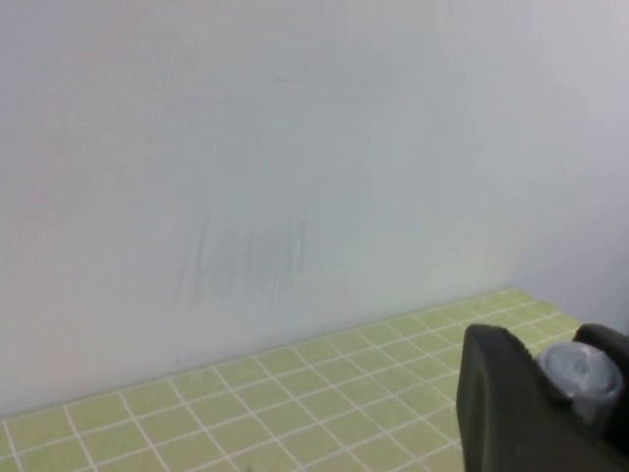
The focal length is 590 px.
Looking at pixel <150, 309> and pixel <577, 265>, what sits nearer the lens is pixel <150, 309>.
Out of pixel <407, 309> and pixel <20, 133>, the one further from the camera is pixel <407, 309>.
Of pixel <76, 417> and pixel <16, 190>, the more distant from the viewpoint is pixel <76, 417>.
The photo places pixel <495, 332> at a depth of 11 centimetres.
